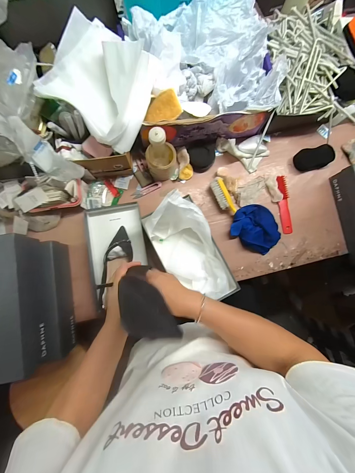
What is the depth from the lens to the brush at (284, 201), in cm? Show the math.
Edges: (280, 176), (287, 234)
True span parallel to the image plane ≈ 19.0 cm
Span in the image = √((287 − 280)² + (234 − 176)²) = 58 px
Focal length ≈ 200 px
Distance = focal length × true span ÷ span in the image = 200 × 19.0 ÷ 58 = 65.5 cm
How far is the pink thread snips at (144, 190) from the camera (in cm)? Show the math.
Edges: (131, 196), (161, 184)
True span parallel to the image plane ≈ 10.4 cm
Span in the image = √((161 − 131)² + (196 − 184)²) = 32 px
Distance = focal length × true span ÷ span in the image = 200 × 10.4 ÷ 32 = 65.0 cm
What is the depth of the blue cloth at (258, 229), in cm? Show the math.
Edges: (235, 212), (276, 244)
True span parallel to the image plane ≈ 16.1 cm
Span in the image = √((276 − 235)² + (244 − 212)²) = 52 px
Distance = focal length × true span ÷ span in the image = 200 × 16.1 ÷ 52 = 61.9 cm
